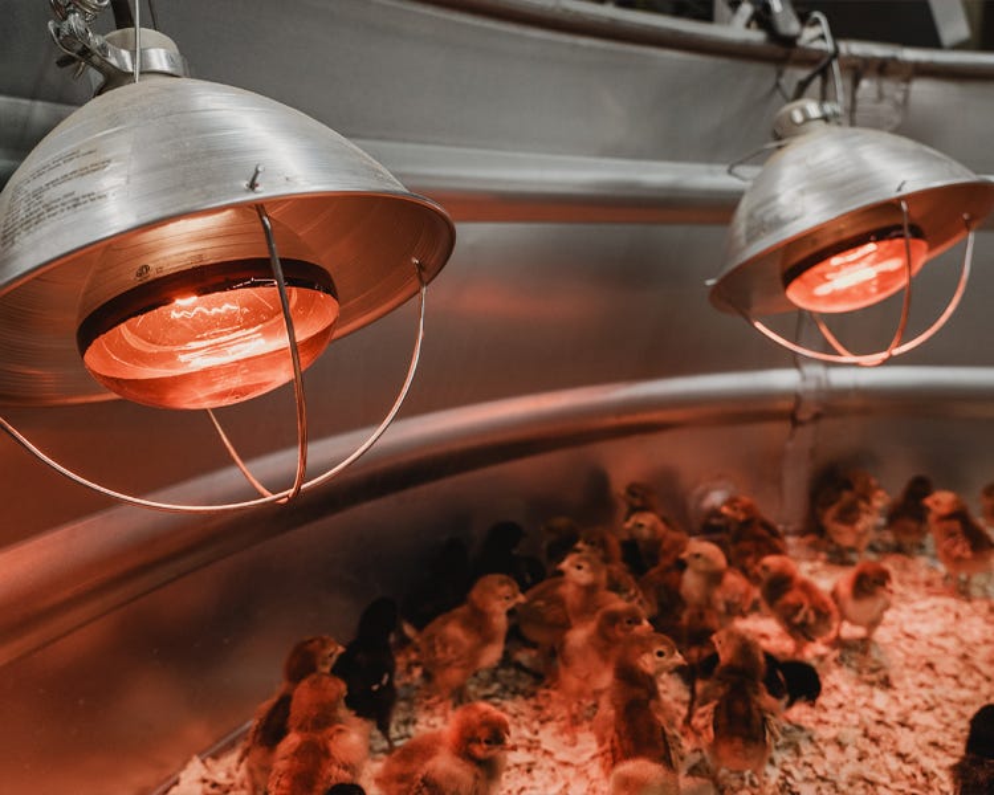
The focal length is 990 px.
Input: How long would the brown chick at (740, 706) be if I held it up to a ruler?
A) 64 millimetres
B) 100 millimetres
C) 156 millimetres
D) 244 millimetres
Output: B) 100 millimetres
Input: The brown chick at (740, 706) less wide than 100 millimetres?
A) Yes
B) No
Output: A) Yes
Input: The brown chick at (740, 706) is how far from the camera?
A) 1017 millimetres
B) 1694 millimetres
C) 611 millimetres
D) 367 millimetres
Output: C) 611 millimetres
